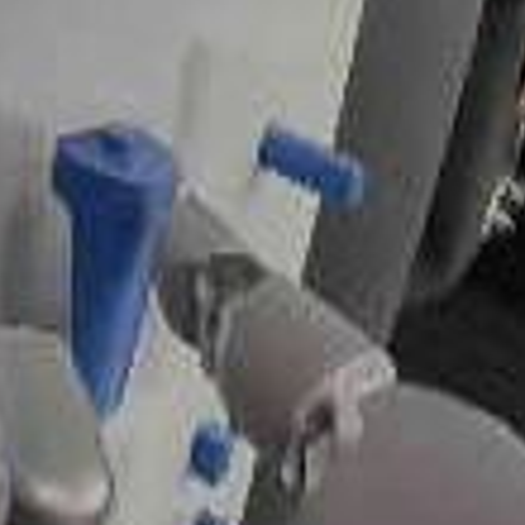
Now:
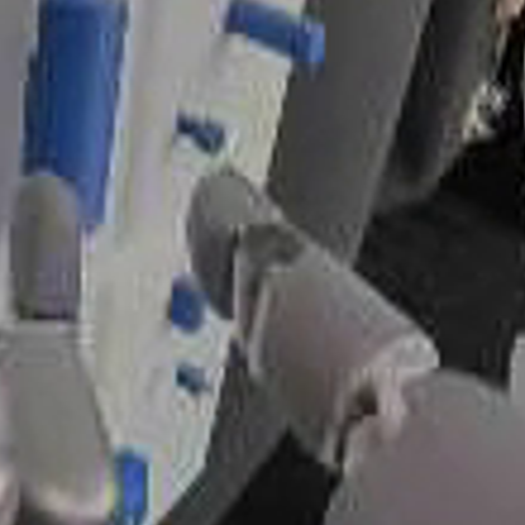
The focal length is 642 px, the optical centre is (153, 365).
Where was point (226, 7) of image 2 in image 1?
[257, 147]
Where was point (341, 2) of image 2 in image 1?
[375, 128]
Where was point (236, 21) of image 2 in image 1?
[266, 158]
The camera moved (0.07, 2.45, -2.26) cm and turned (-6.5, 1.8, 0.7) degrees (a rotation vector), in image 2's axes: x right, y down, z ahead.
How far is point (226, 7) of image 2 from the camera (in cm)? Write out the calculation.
Match in image 1: (257, 147)
Lens distortion: too large to triangulate
Estimated depth ≈ 27.3 cm
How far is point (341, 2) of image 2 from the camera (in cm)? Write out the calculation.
Match in image 1: (375, 128)
Lens distortion: too large to triangulate
Estimated depth ≈ 40.6 cm
